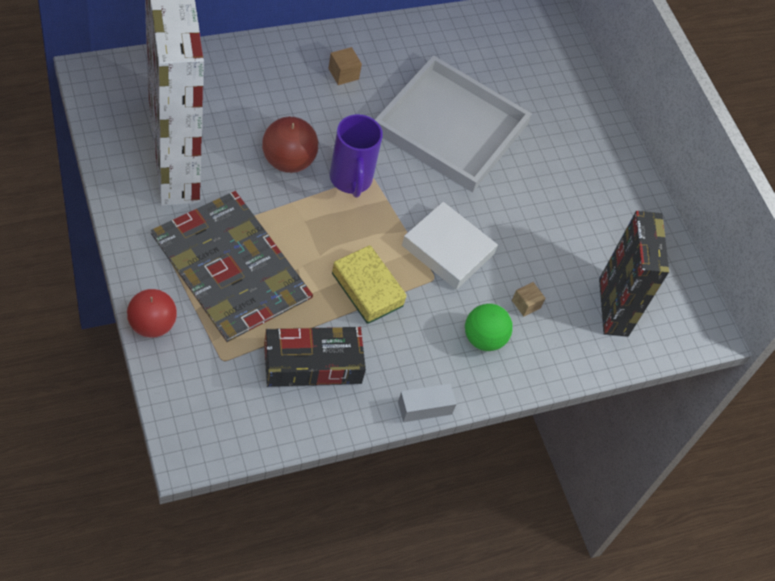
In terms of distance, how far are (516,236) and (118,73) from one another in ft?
2.161

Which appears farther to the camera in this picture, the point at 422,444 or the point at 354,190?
the point at 422,444

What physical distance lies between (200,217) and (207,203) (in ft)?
0.086

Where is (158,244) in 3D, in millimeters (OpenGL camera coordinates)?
(-323, 64, -1752)

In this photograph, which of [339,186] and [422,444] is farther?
[422,444]

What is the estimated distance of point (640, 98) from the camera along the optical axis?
1.966 m

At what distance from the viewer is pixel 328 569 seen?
2.419 meters

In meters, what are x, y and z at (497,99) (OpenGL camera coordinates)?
(0.174, 0.301, -1.962)

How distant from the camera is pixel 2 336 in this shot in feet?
8.461

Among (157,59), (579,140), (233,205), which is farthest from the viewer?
(579,140)

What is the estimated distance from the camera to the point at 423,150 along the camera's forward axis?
1881 mm

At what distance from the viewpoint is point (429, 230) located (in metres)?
1.800

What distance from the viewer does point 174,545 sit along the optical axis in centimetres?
240.0

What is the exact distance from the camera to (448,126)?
1942 millimetres

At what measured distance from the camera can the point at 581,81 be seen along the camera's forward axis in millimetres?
2037

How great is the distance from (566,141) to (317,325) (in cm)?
53.2

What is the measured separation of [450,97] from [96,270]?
0.861 metres

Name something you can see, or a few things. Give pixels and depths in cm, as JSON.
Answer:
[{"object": "box", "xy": [634, 273], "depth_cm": 166.8}, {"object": "book", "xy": [231, 265], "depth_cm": 174.1}]
